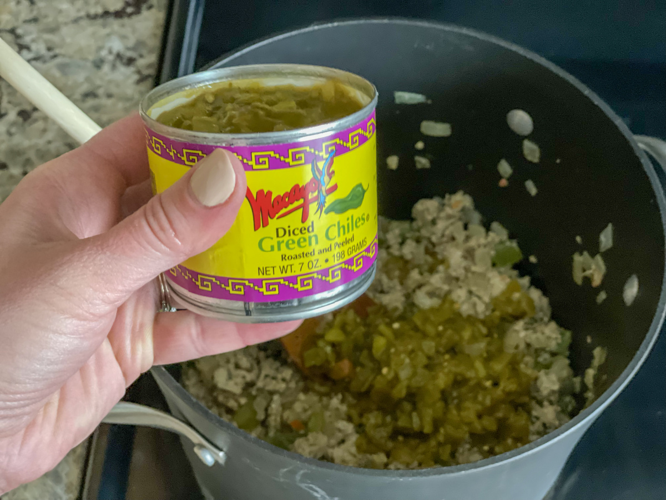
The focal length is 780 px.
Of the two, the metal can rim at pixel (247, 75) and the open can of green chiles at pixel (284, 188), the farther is the metal can rim.
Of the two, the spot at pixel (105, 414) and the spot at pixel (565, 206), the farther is the spot at pixel (565, 206).
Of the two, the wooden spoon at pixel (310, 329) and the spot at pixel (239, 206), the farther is the wooden spoon at pixel (310, 329).
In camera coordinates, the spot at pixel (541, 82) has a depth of 0.331 m.
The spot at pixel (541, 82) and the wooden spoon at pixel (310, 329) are 0.154 m apart.
